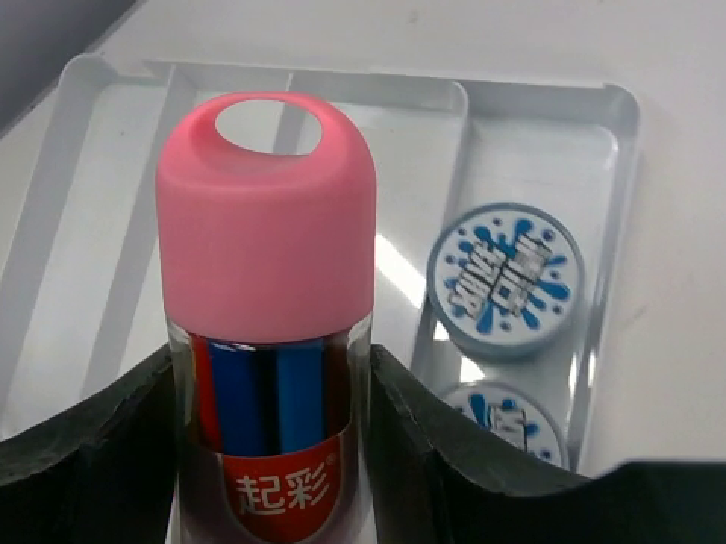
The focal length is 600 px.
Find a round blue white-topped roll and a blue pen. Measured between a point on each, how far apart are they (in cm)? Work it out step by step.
Round blue white-topped roll: at (505, 273), depth ≈ 24.9 cm
Blue pen: at (300, 361), depth ≈ 10.7 cm
Difference in the image plane ≈ 8.8 cm
Depth difference = 24.9 - 10.7 = 14.2 cm
Total distance = √(difference in the image plane² + depth difference²) = √(8.8² + 14.2²) = 16.7 cm
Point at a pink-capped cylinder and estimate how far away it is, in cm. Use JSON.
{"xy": [265, 232], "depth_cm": 9.7}
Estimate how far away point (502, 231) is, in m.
0.253
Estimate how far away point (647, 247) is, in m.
0.300
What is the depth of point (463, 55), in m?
0.349
